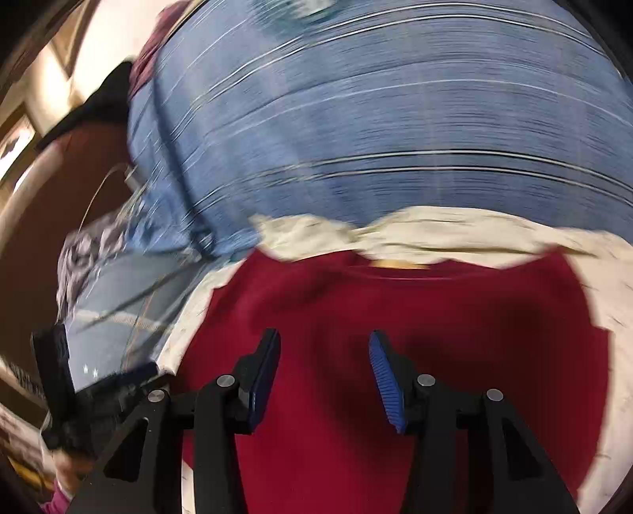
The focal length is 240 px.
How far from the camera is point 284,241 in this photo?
1.058 feet

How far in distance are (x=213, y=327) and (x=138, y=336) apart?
23.8 centimetres

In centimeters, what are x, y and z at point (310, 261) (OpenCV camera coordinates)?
(-1.0, -0.9, 25.6)

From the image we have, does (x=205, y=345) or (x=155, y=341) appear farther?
(x=155, y=341)

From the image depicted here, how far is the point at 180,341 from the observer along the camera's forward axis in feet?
0.962

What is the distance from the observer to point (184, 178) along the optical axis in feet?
1.220

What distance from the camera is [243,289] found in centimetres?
25.5

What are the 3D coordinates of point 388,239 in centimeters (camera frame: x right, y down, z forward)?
(6.9, -3.1, 24.0)

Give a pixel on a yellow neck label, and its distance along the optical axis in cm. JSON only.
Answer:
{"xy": [400, 263], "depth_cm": 21.0}

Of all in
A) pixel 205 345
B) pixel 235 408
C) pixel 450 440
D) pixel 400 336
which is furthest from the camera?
pixel 205 345

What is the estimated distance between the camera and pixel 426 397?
0.067 metres

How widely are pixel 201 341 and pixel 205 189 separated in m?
0.257

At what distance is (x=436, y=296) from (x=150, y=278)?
454 mm

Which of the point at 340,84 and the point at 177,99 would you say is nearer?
the point at 340,84

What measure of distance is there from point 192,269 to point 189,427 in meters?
0.411

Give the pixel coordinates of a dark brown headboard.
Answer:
(59, 189)

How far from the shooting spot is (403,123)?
0.183m

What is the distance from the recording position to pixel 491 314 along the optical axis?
0.477 ft

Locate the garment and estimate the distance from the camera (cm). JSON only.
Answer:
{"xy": [435, 316], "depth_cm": 16.7}

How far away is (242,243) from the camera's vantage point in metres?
0.400
